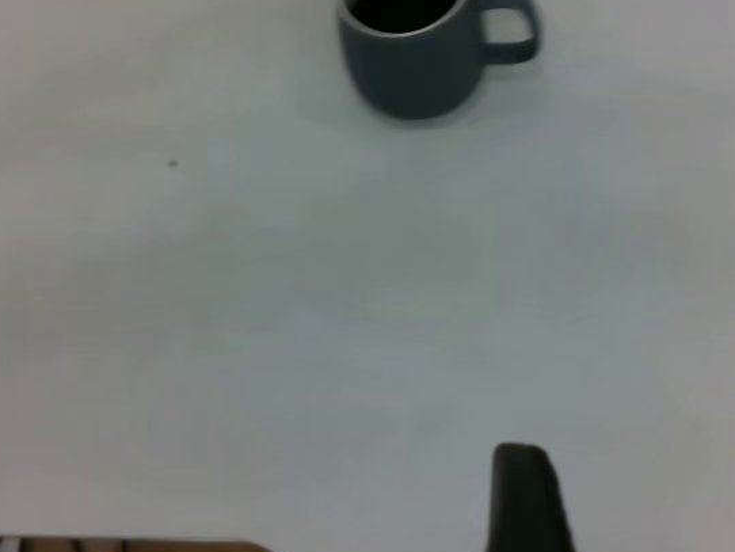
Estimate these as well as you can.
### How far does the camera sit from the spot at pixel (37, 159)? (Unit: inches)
Maybe 22.3 inches.

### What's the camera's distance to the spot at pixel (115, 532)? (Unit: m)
Approximately 0.467 metres.

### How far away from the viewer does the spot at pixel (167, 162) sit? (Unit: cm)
The spot at pixel (167, 162) sits about 55.1 centimetres away.

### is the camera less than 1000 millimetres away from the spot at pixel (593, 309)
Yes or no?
yes

